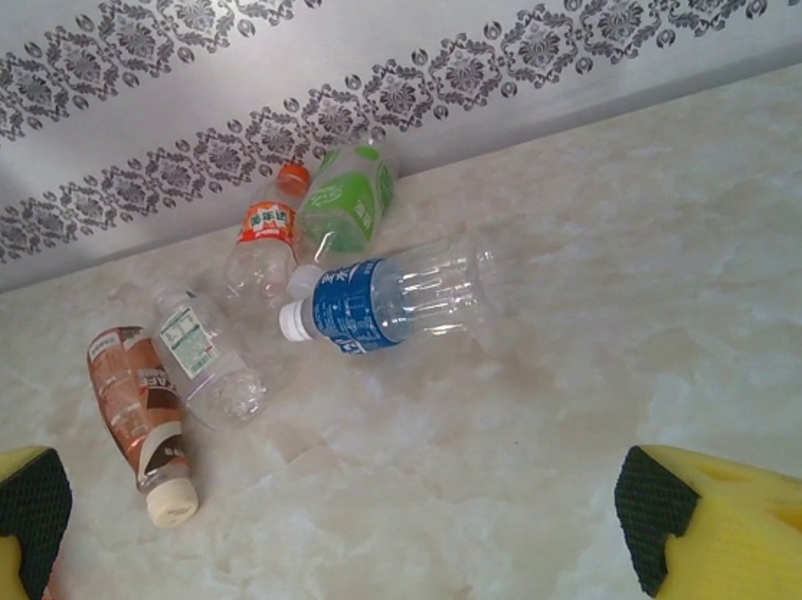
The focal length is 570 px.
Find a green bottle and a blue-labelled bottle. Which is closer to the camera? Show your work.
Green bottle: at (347, 197), depth: about 45.3 cm
Blue-labelled bottle: at (385, 301), depth: about 36.9 cm
Compare the depths: 36.9 < 45.3
Answer: blue-labelled bottle
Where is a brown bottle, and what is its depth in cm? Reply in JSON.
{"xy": [140, 413], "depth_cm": 41.2}
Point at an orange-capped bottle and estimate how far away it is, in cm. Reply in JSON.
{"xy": [267, 248], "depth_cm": 46.2}
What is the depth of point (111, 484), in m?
0.444
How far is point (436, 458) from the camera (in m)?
0.344
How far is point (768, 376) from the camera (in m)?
0.295
